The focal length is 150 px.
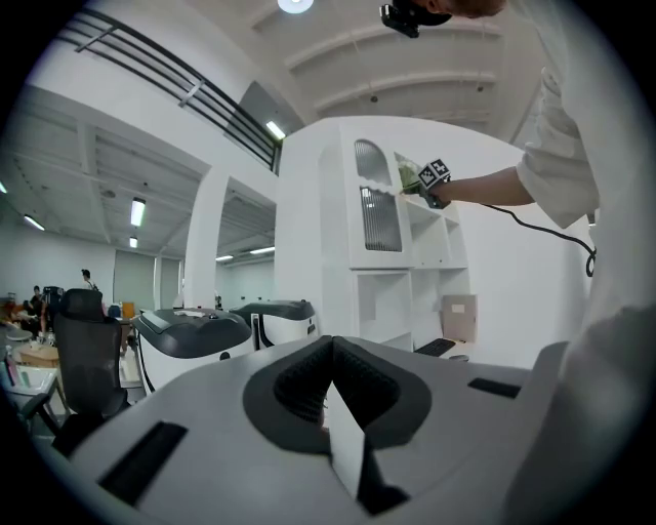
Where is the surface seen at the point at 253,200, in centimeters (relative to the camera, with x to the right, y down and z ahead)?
(-104.3, -81.2, 191.9)

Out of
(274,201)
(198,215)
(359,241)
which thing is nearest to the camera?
(359,241)

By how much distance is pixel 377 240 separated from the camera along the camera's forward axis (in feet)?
1.731

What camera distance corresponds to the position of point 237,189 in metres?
1.616

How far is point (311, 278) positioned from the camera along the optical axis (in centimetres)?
159.7

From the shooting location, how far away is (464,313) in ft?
2.646

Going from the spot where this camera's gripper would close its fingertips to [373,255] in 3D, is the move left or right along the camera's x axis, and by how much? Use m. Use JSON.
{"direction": "right", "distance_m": 0.138}

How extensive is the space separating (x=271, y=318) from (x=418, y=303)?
1.160 metres

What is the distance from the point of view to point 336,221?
556 millimetres

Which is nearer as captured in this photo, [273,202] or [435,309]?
[435,309]

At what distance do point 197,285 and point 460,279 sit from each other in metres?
2.038

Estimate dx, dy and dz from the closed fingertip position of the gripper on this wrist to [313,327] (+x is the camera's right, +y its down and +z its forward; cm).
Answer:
(-15.5, 53.5, 116.5)

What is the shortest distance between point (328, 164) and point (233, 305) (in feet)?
23.686

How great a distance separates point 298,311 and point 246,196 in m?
1.620

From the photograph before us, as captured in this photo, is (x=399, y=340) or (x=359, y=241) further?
(x=399, y=340)

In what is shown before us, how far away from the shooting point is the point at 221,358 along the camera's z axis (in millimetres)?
498

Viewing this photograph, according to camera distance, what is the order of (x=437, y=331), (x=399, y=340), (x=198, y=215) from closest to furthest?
(x=399, y=340), (x=437, y=331), (x=198, y=215)

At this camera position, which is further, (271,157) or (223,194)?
(271,157)

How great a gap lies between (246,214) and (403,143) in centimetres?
272.4

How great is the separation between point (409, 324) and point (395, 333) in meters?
0.078

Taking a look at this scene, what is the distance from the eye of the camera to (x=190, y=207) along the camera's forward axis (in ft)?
6.745

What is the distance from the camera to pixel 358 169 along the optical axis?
0.546 m

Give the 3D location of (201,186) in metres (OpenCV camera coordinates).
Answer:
(-1.309, -0.752, 1.223)

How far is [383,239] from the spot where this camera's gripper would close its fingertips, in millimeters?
484

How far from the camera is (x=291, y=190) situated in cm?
195.1

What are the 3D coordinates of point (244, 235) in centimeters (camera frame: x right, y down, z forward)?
(-220.4, -63.1, 367.5)

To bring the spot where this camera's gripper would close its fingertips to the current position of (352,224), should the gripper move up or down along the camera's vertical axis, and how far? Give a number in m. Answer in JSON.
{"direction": "up", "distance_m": 0.170}
